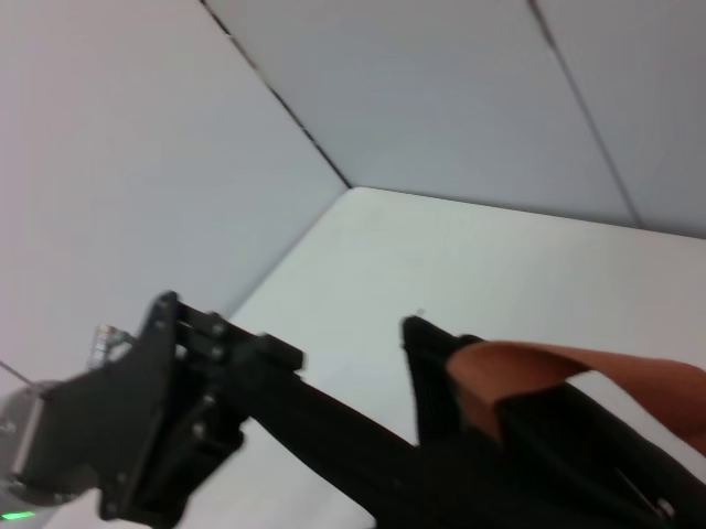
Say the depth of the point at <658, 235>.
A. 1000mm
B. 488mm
B
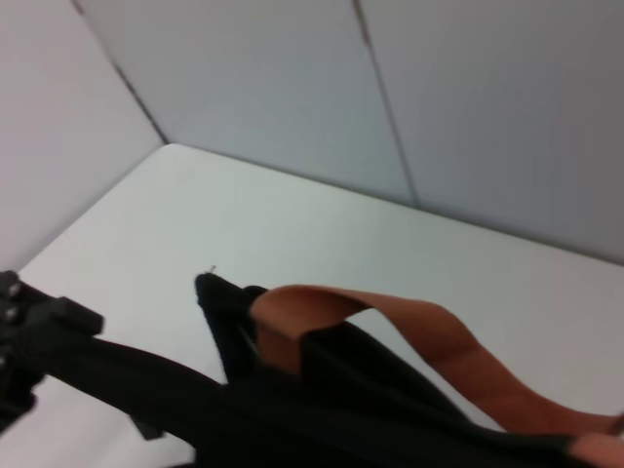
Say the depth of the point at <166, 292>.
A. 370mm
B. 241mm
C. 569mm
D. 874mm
C
